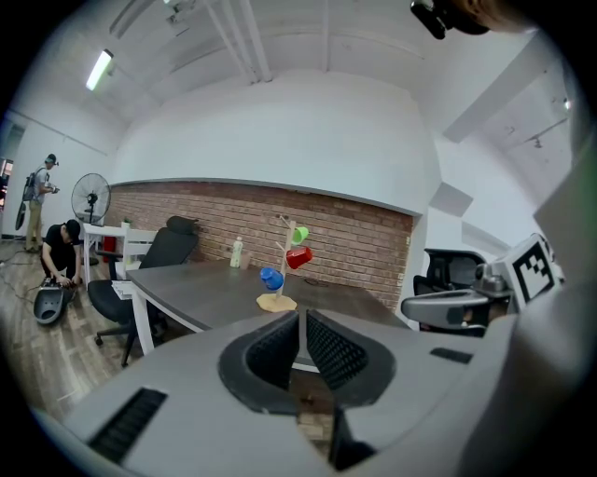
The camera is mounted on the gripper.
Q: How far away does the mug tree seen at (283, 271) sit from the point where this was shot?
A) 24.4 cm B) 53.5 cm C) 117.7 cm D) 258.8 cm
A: B) 53.5 cm
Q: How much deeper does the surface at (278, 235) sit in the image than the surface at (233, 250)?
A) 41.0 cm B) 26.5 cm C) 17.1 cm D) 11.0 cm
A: C) 17.1 cm
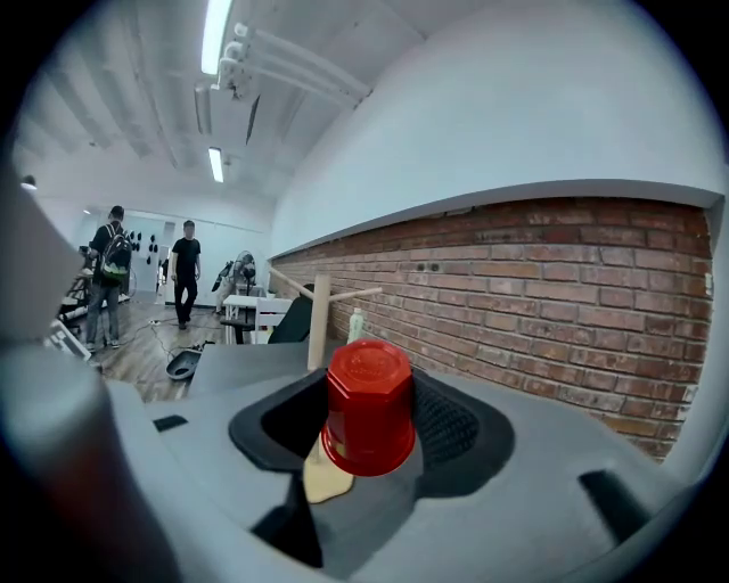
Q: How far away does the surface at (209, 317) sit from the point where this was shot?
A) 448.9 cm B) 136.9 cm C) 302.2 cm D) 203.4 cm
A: C) 302.2 cm
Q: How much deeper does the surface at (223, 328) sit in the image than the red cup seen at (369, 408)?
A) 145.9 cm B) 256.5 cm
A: B) 256.5 cm
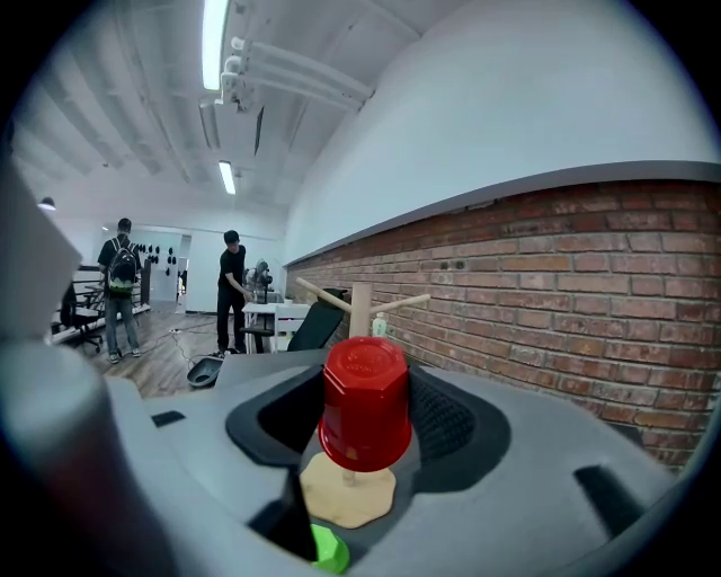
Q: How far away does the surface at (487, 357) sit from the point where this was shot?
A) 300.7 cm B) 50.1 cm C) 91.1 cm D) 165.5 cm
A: B) 50.1 cm
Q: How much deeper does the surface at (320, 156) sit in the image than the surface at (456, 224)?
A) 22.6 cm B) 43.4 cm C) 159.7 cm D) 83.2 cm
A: C) 159.7 cm
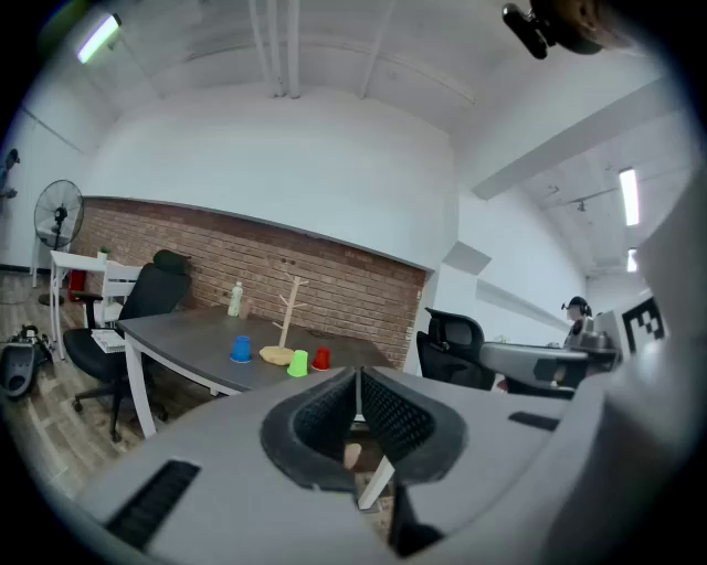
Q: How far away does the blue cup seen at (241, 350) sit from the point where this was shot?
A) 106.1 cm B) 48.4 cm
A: B) 48.4 cm
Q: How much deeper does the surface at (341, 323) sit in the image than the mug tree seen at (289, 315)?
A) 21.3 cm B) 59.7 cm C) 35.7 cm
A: B) 59.7 cm
